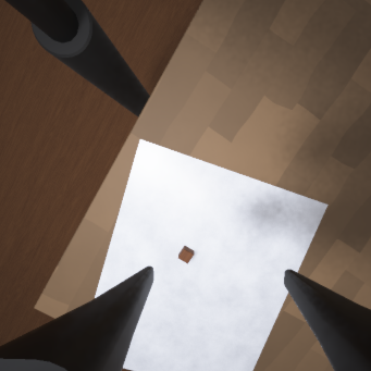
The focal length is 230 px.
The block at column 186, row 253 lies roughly 302 mm from the fingertips.
